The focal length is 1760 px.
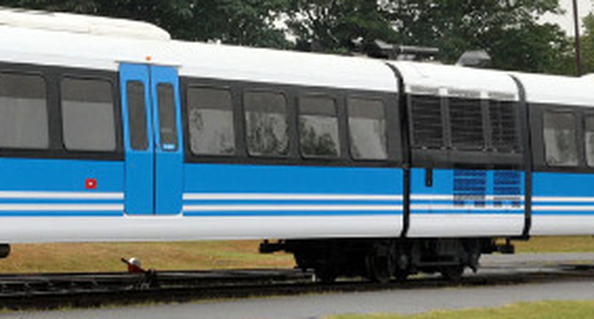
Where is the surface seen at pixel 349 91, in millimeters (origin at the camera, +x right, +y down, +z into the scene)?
(788, -1028, 26622)

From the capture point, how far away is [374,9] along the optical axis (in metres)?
72.9

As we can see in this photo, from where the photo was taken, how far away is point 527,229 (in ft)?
98.3

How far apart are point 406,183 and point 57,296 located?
23.9 ft

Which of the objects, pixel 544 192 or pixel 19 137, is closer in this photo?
pixel 19 137

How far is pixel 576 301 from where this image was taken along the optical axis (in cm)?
2460

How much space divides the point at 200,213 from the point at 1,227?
11.8 ft

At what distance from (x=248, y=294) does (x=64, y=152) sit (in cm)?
446

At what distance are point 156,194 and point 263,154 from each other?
239 cm

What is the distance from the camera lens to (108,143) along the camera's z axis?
22.1 meters

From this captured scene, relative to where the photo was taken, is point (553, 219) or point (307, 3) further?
point (307, 3)

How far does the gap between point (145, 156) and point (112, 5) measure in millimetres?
31750

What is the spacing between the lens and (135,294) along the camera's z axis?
2298 cm

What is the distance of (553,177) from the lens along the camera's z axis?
30.4m

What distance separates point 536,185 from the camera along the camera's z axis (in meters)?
30.1

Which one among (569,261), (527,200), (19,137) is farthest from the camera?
(569,261)

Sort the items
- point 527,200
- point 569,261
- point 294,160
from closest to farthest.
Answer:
point 294,160 < point 527,200 < point 569,261

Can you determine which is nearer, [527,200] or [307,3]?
[527,200]

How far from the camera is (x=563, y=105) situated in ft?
101

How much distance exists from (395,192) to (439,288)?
1645mm

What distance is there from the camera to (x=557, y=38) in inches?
3156

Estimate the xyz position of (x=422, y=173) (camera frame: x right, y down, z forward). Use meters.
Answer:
(1.96, 0.21, 27.74)

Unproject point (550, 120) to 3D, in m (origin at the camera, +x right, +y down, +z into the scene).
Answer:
(4.33, -0.67, 30.48)
